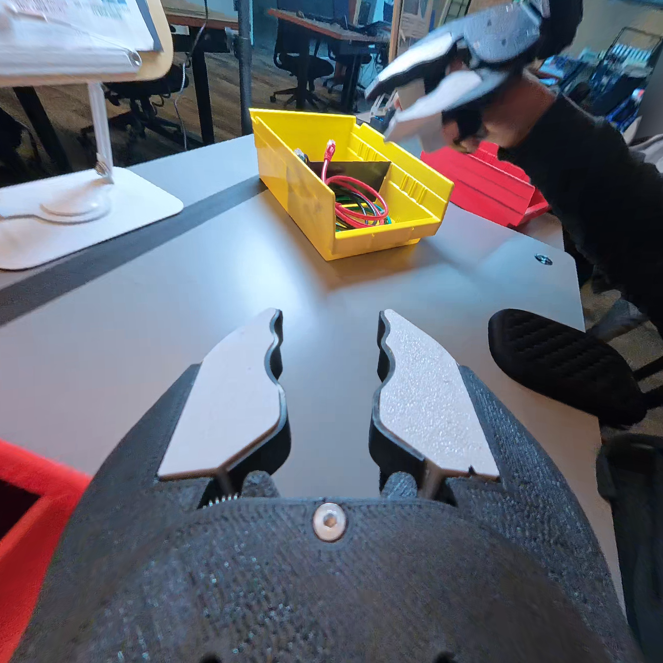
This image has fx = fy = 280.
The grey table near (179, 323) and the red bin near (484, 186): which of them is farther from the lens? The red bin
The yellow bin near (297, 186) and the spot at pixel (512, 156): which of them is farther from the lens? The yellow bin near (297, 186)
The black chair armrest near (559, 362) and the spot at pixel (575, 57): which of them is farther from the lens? The spot at pixel (575, 57)
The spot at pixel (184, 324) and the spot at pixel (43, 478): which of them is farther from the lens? The spot at pixel (184, 324)
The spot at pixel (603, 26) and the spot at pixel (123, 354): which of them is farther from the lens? The spot at pixel (603, 26)
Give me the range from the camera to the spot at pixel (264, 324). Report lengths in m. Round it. 0.11 m
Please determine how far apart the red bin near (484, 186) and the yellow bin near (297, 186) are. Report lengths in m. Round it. 0.45 m
